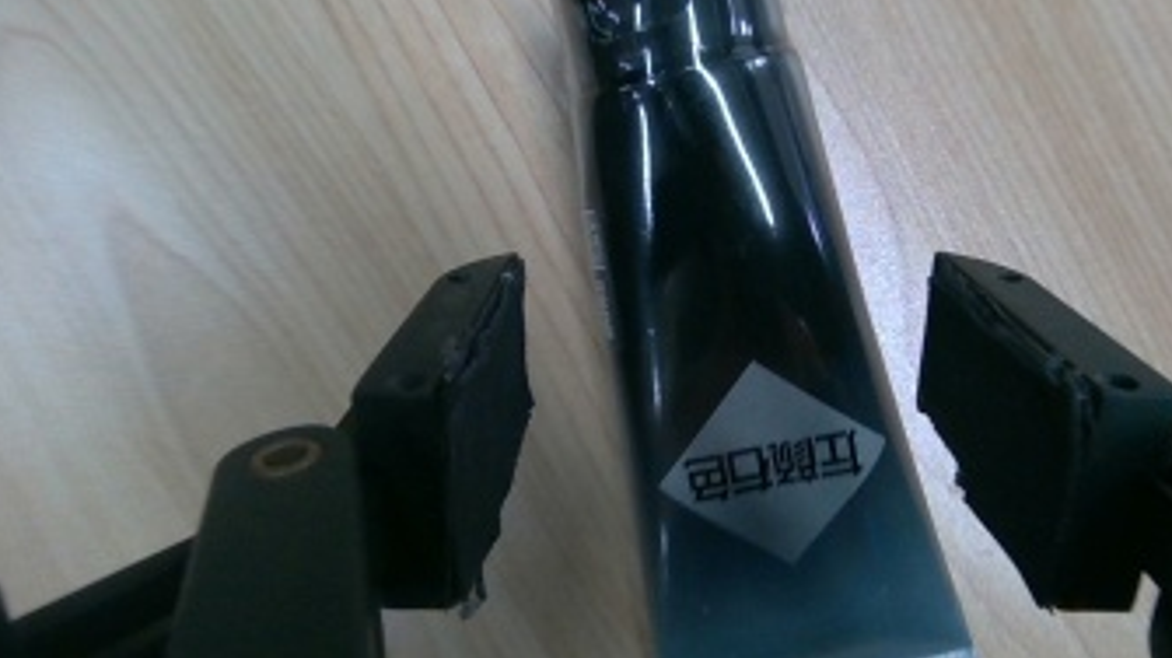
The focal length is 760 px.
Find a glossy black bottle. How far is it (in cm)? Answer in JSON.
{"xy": [802, 600], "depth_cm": 13.6}
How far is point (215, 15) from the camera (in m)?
0.148
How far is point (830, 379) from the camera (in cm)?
12.5
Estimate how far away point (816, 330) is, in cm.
12.3
